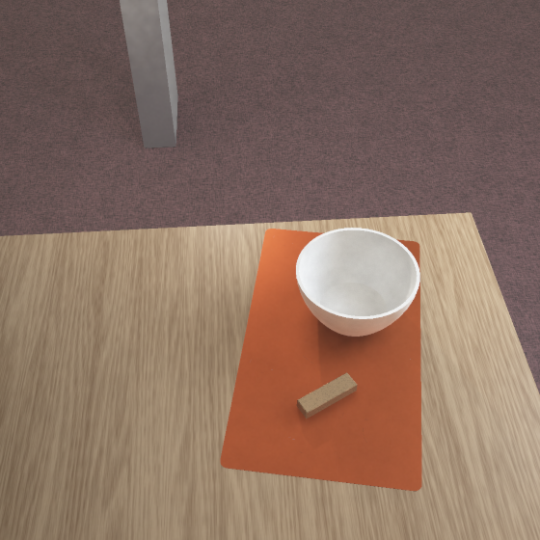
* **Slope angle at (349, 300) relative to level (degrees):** 0 deg
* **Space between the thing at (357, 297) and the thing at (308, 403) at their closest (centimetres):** 4.5 centimeters
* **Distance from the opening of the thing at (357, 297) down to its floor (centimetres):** 6.4 centimeters
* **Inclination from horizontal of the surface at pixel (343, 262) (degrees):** 63 deg
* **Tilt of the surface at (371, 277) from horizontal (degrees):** 58 deg
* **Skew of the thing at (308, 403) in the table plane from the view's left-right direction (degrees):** 32 deg
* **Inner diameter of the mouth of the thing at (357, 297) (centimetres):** 13.1 centimeters
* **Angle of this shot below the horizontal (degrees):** 47 deg
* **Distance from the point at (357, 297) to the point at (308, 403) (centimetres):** 16.8 centimeters
